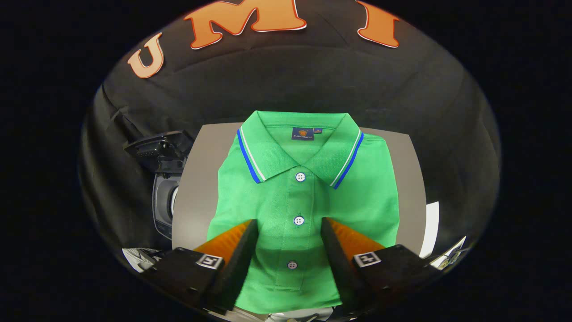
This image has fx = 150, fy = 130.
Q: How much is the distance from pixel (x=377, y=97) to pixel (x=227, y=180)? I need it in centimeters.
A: Estimated: 64.7 cm.
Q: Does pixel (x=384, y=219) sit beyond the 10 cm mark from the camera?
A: Yes.
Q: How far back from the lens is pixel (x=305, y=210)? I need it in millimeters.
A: Around 142 mm.
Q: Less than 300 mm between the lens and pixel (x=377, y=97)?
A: No.
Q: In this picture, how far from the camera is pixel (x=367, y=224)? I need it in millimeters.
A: I'd say 133 mm.
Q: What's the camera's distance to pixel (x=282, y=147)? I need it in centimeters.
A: Around 18.6 cm.
